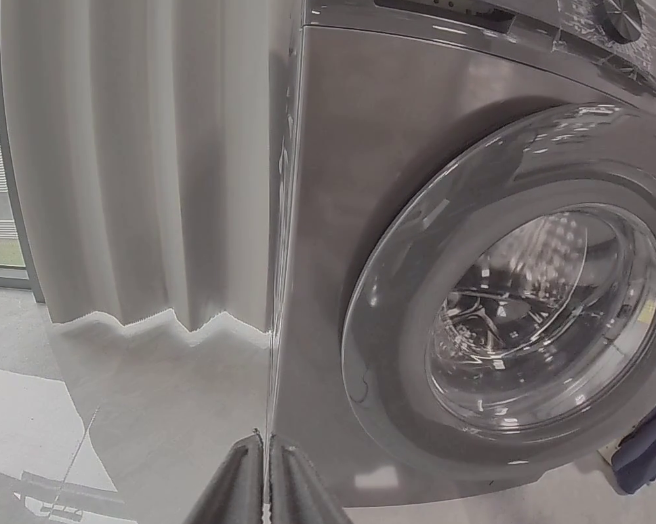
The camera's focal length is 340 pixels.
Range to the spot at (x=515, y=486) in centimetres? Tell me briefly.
The estimated depth of the spot at (x=515, y=486) from the camera is 62.6 centimetres.
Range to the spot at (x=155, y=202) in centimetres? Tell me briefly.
The estimated depth of the spot at (x=155, y=202) from the camera is 79.0 centimetres.
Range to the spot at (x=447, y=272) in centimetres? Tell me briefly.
The estimated depth of the spot at (x=447, y=272) from the camera is 32.2 centimetres.
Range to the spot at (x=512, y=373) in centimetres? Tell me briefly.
The estimated depth of the spot at (x=512, y=373) from the camera is 48.3 centimetres.
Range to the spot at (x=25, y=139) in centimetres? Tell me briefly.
The estimated depth of the spot at (x=25, y=139) from the camera is 59.9 centimetres.
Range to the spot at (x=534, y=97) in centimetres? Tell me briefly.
The estimated depth of the spot at (x=534, y=97) from the camera is 27.2 centimetres.
